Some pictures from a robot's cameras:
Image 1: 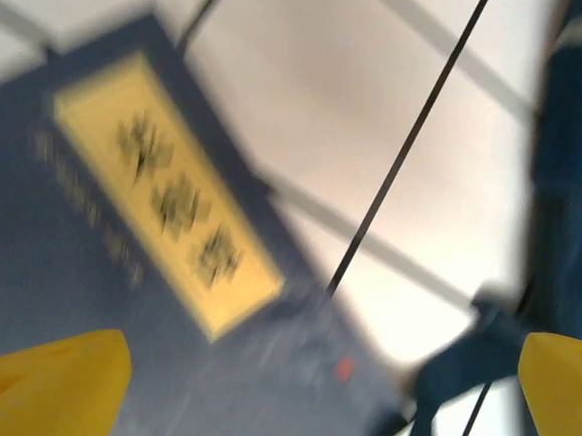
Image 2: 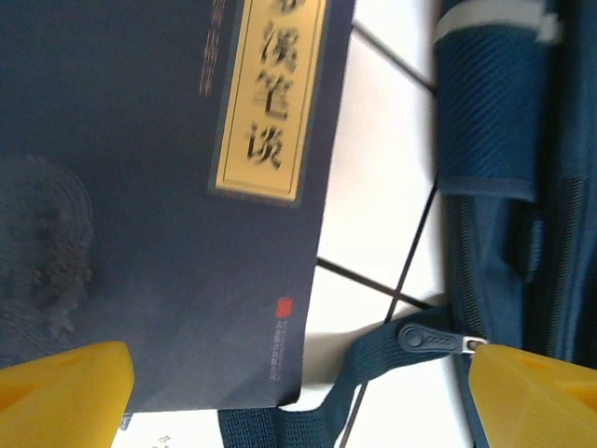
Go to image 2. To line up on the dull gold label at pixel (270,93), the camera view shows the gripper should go up.
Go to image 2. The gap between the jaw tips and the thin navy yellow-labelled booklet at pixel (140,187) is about 73 mm.
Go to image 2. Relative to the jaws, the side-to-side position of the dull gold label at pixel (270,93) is 11 mm to the left.
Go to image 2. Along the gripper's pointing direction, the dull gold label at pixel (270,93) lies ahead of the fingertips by 72 mm.
